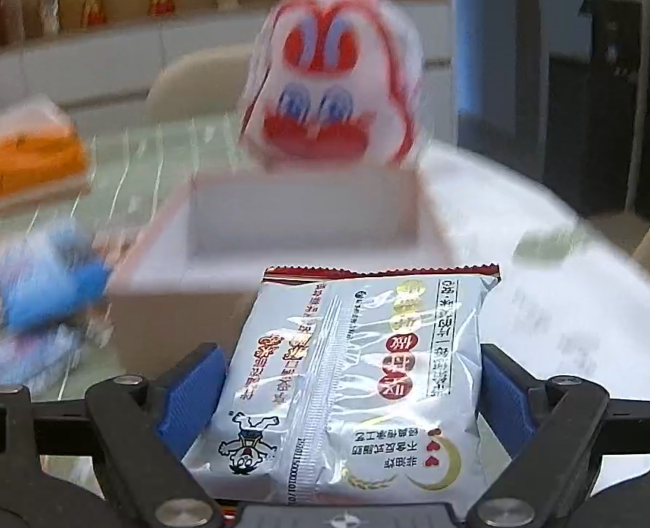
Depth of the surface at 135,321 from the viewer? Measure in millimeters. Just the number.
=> 296
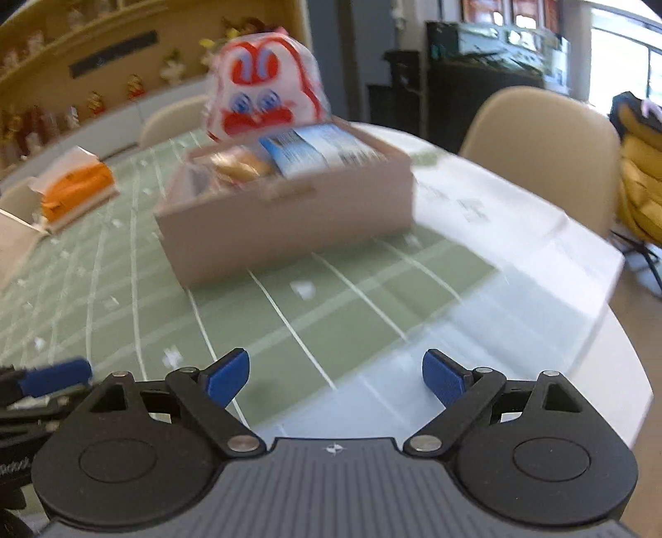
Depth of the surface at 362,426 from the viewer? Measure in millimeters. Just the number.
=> 138
